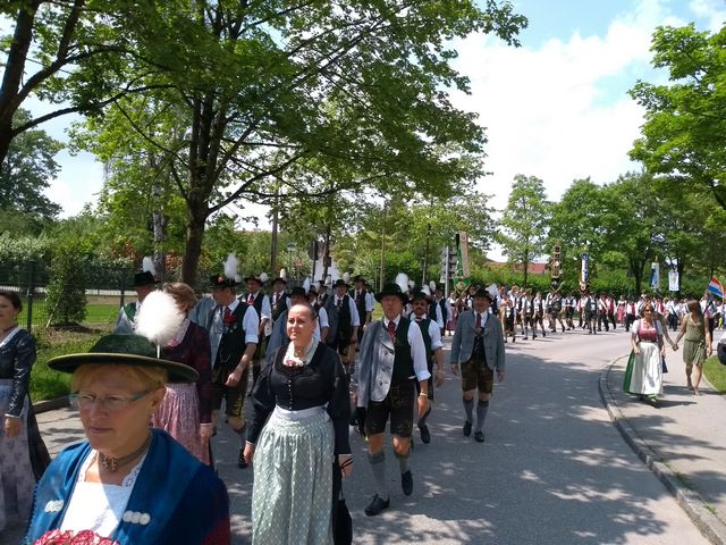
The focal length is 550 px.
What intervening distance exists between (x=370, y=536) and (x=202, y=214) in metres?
7.70

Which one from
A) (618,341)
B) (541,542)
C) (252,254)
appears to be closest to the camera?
(541,542)

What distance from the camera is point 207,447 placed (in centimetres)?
440

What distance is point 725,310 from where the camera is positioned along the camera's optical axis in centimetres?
2689

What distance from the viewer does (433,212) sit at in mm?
31016

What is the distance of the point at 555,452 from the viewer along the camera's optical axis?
282 inches

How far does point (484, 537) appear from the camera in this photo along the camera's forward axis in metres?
4.52

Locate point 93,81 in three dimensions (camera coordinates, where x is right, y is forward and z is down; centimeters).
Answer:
(-375, 760, -266)

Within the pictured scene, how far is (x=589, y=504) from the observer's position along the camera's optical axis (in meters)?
5.39

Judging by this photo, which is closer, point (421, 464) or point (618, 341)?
point (421, 464)

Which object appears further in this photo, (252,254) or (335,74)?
(252,254)

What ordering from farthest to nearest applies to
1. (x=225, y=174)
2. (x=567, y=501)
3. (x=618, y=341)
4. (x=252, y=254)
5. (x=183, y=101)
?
(x=252, y=254) > (x=618, y=341) > (x=225, y=174) > (x=183, y=101) > (x=567, y=501)

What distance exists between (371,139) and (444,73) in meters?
1.85

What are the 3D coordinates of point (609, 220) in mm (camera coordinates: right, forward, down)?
(23440, 51875, -4903)

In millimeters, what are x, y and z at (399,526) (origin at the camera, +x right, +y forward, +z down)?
(318, 4707, 2186)

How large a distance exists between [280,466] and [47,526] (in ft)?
6.44

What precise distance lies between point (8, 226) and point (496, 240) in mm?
39390

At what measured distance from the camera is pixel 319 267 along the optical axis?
20.1 m

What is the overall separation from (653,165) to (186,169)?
14301 millimetres

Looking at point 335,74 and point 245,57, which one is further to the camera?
point 335,74

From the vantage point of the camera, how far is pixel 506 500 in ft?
17.7

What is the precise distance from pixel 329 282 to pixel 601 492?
1428 cm

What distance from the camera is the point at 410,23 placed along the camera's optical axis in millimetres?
9859
